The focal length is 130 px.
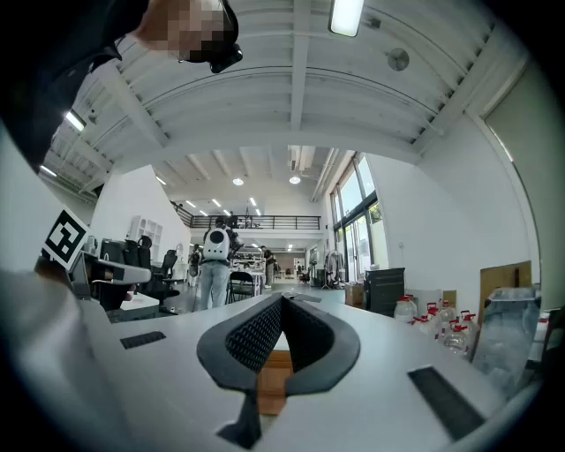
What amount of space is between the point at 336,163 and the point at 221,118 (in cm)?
441.5

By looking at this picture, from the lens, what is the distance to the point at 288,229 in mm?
6433

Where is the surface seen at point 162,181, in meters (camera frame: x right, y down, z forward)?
(-7.172, -2.779, 6.088)

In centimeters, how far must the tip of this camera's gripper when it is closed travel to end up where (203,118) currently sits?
202.3

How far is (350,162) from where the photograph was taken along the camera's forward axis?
13.946ft

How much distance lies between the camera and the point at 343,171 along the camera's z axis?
4737 millimetres

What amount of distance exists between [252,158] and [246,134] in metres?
4.870

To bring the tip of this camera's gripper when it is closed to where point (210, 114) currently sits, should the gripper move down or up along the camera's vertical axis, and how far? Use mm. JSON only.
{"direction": "up", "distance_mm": 1399}

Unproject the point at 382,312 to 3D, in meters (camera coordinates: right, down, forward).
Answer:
(1.264, 1.075, 1.316)

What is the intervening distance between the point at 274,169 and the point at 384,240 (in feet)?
17.341

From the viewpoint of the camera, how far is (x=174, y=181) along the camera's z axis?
21.053ft

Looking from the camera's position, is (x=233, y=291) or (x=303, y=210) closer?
(x=233, y=291)

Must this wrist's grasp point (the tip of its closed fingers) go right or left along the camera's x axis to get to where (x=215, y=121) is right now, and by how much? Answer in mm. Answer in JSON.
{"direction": "left", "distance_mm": 826}

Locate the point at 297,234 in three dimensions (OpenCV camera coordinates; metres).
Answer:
(0.631, 0.298, 6.397)

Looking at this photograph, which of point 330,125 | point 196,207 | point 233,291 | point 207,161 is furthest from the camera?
point 196,207

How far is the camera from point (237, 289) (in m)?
2.385

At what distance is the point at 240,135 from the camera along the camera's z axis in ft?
4.269

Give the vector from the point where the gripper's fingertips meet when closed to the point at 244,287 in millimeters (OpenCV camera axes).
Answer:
(-790, 1158, 2445)

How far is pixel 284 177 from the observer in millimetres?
6417

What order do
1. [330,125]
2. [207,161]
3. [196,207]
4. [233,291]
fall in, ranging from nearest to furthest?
[330,125], [233,291], [207,161], [196,207]

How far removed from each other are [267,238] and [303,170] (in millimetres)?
3605

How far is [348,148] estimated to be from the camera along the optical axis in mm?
1437

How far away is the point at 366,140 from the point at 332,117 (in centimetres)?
50.2

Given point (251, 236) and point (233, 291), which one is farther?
point (251, 236)

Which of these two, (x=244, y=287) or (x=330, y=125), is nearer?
(x=330, y=125)

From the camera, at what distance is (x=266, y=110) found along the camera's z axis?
121.3cm

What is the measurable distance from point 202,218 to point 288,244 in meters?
4.664
